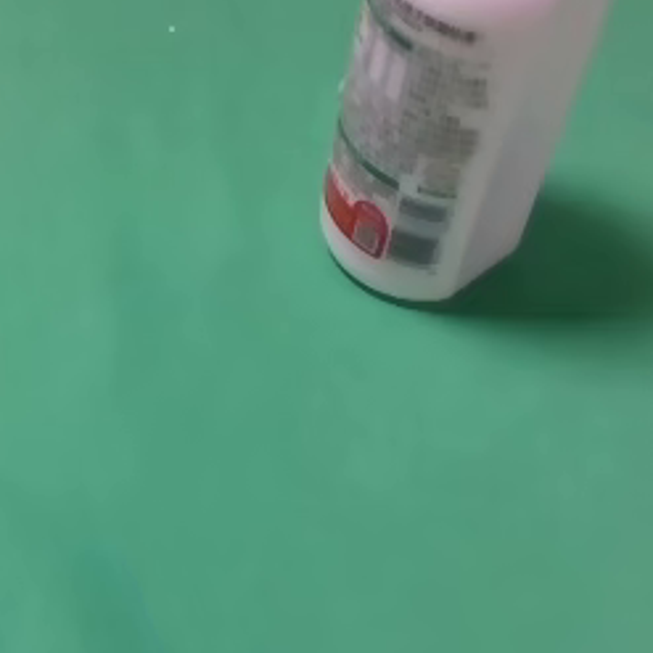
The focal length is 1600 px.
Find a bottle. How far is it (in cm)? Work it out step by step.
Pixel: (466, 85)
Edges: (349, 51), (575, 95)
Size in pixels = √((575 − 349)² + (95 − 51)²) = 230 px
Actual size ≈ 5.6 cm
Distance = focal length × actual size ÷ size in pixels = 1600 × 5.6 ÷ 230 = 39.0 cm
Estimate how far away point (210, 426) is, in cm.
42.7
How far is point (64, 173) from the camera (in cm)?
47.4
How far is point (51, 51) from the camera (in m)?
0.501
